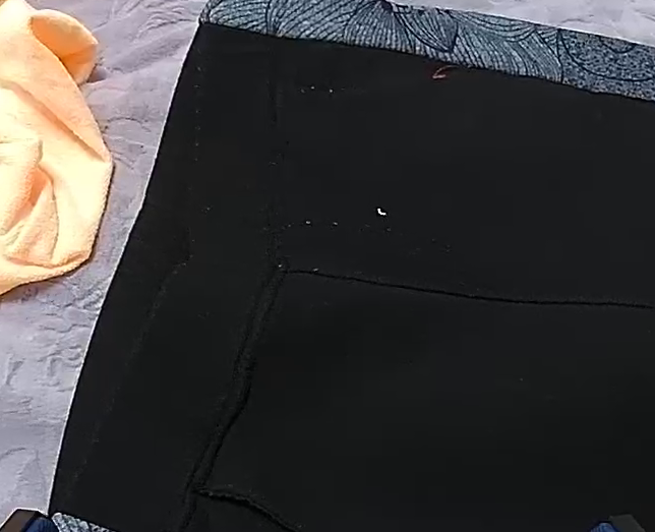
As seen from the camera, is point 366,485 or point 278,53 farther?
point 278,53

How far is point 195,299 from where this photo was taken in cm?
26.9

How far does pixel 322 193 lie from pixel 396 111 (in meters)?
0.062

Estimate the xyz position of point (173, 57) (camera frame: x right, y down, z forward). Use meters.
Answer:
(-0.092, -0.127, 0.357)

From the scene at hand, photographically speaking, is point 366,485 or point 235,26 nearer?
point 366,485

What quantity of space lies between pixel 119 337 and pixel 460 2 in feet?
0.903

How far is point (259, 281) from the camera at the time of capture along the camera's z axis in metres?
0.275

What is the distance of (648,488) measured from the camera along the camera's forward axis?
0.221m

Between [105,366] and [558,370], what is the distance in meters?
0.191

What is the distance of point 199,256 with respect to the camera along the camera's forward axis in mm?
280

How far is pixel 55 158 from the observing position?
308 millimetres

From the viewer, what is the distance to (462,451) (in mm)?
237

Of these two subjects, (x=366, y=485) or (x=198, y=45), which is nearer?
(x=366, y=485)

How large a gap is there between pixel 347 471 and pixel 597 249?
15.6 centimetres

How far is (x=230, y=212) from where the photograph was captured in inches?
11.53

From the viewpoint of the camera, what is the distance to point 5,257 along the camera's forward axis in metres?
0.276

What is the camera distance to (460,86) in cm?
32.4

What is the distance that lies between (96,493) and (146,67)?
24.9cm

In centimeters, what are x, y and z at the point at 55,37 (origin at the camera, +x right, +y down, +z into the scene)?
(-14.9, -13.0, 30.8)

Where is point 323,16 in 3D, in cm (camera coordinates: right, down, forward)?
(-0.2, -14.2, 33.6)

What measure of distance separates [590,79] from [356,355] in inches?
8.48
